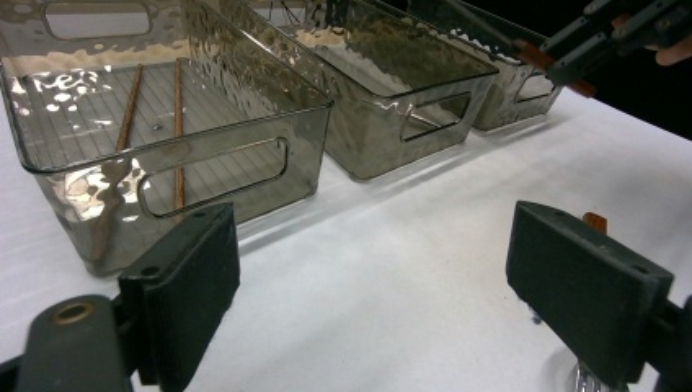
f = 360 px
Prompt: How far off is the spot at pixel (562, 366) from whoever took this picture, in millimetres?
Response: About 195mm.

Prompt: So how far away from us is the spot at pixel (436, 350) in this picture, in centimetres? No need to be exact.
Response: Estimated at 19cm.

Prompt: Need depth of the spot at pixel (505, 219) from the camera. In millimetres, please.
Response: Depth: 283mm.

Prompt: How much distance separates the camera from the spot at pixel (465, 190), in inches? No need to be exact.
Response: 12in or so.

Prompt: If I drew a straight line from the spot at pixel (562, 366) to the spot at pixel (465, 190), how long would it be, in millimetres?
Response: That's roughly 149mm.

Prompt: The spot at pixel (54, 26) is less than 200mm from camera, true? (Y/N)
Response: N.

